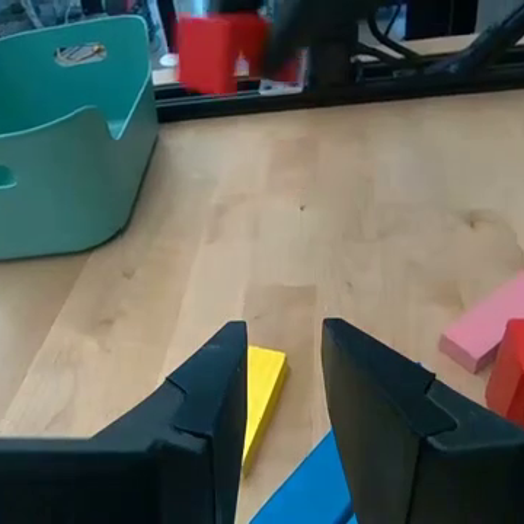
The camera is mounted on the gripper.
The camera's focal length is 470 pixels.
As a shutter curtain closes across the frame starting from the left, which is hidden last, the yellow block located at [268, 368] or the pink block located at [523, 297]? the pink block
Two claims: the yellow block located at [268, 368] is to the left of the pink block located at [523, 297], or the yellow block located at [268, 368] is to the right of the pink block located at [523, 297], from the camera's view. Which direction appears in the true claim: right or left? left
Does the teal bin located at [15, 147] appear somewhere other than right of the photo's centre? yes
